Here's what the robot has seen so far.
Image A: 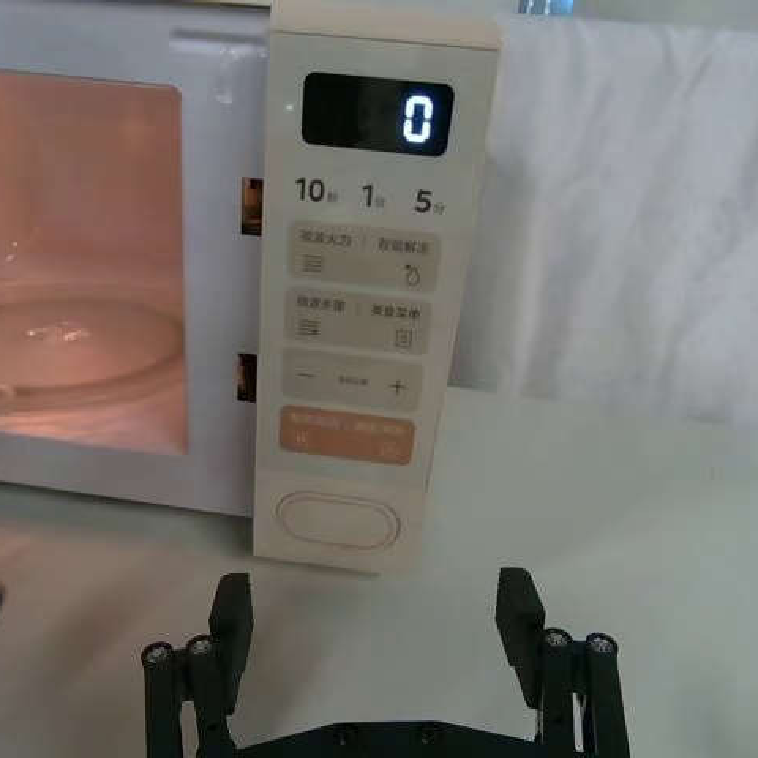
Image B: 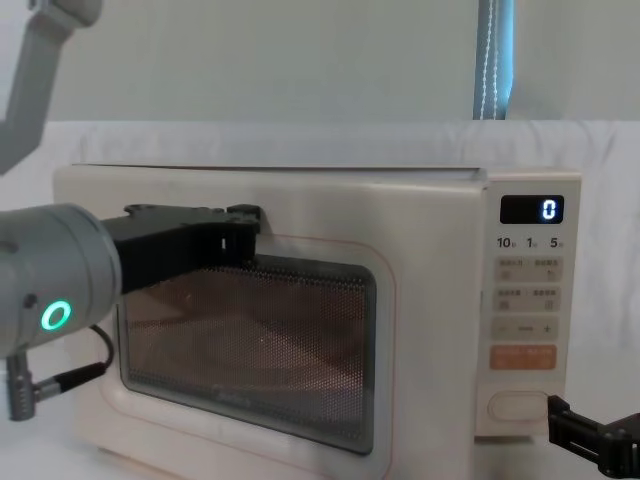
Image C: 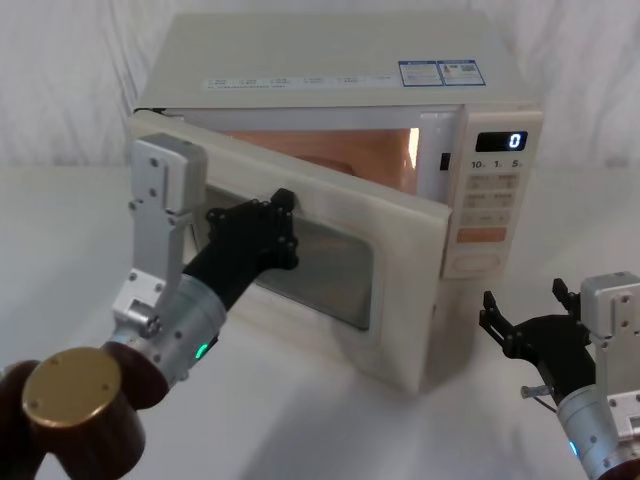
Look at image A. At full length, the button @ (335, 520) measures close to 0.058m.
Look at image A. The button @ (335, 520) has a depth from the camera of 0.292m.
